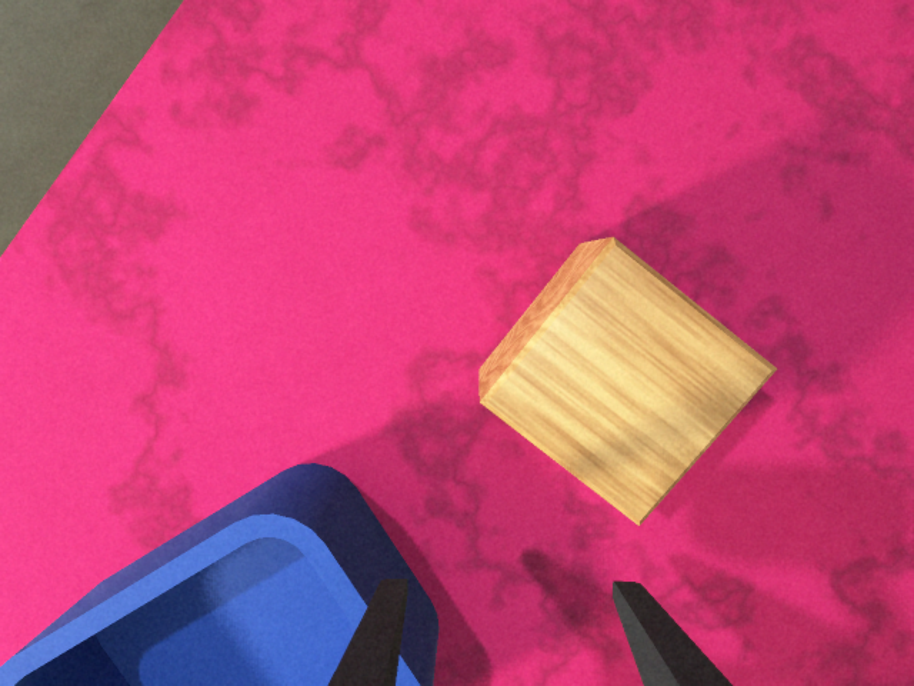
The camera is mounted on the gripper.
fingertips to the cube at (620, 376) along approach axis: 1 inch.
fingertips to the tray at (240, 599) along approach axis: 3 inches.
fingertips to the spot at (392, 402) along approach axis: 3 inches.
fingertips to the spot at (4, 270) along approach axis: 3 inches.
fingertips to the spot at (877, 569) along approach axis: 3 inches.
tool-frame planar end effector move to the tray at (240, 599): Left by 3 inches / down by 2 inches.
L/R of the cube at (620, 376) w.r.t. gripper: Right.
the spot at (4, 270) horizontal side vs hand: Left.
